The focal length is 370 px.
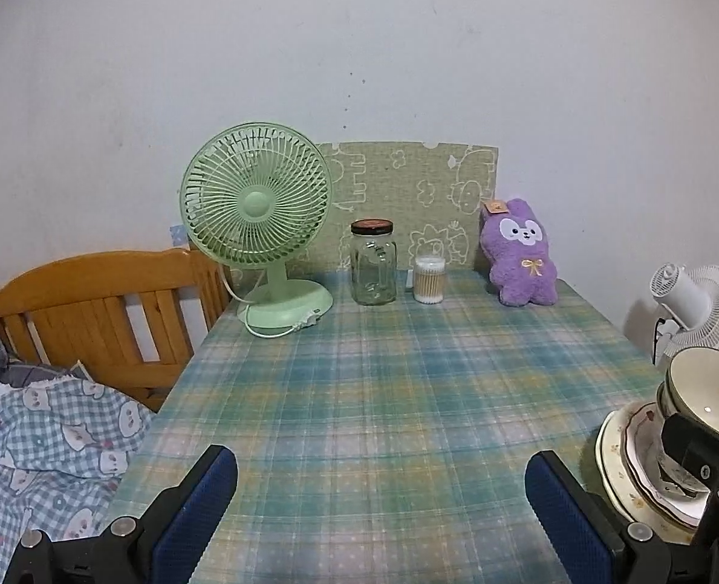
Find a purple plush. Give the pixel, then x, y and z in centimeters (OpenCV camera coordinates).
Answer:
(523,256), at (29.3, -7.1, 62.1)

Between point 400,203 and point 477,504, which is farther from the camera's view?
point 400,203

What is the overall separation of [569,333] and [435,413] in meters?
0.305

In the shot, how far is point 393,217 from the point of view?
0.730 meters

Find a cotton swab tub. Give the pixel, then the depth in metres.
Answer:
(430, 280), 0.632 metres

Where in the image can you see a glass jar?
[374, 262]

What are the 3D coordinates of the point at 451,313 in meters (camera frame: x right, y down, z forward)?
(0.153, 0.034, 0.608)

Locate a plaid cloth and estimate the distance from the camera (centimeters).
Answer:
(375, 407), 39.9 centimeters

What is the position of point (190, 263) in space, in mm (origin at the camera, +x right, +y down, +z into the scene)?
(-354, -68, 722)

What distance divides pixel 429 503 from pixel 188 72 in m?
0.819

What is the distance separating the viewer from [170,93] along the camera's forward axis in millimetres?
613

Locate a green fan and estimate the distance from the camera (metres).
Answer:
(260, 225), 0.486 metres

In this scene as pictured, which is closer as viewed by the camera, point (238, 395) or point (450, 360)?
point (238, 395)

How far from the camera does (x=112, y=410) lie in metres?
0.722

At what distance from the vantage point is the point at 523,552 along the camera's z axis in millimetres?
216

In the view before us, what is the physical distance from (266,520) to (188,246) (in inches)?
24.29

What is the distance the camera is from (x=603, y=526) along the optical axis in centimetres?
5.9

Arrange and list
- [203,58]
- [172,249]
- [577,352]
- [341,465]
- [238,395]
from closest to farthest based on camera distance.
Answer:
[341,465] → [238,395] → [577,352] → [203,58] → [172,249]

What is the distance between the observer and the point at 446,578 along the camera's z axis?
206mm

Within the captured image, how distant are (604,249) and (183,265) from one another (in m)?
0.947

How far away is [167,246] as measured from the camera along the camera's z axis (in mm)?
733

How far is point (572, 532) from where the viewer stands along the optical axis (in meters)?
0.067
